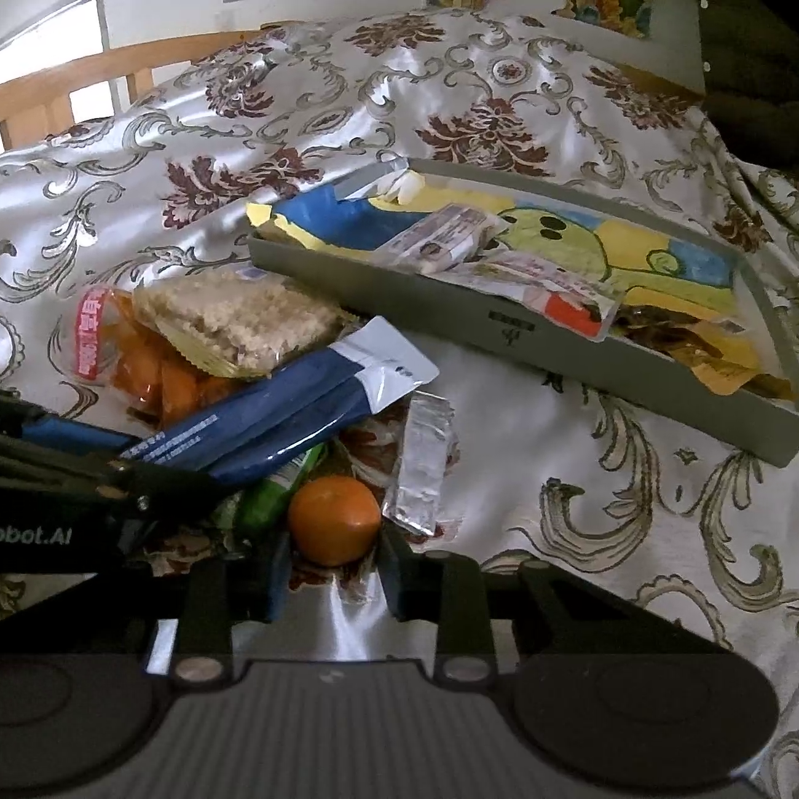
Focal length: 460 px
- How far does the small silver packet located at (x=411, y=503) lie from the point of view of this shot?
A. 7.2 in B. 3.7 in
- A. 7.2 in
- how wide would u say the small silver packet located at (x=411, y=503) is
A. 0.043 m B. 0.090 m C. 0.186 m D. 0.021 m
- D. 0.021 m
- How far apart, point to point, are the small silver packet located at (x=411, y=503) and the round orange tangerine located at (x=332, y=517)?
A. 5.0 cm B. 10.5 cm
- A. 5.0 cm
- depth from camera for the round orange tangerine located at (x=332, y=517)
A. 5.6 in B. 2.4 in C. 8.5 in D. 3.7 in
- A. 5.6 in
